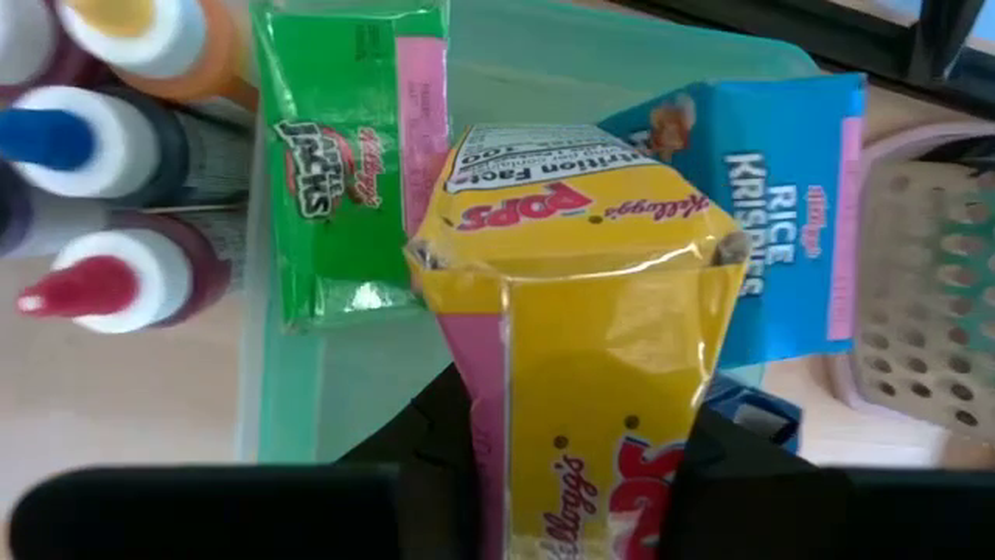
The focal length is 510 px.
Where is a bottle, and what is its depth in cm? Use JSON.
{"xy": [98, 145], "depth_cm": 12.4}
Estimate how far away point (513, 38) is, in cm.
22.4
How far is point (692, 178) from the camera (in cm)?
12.6
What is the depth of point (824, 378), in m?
0.273
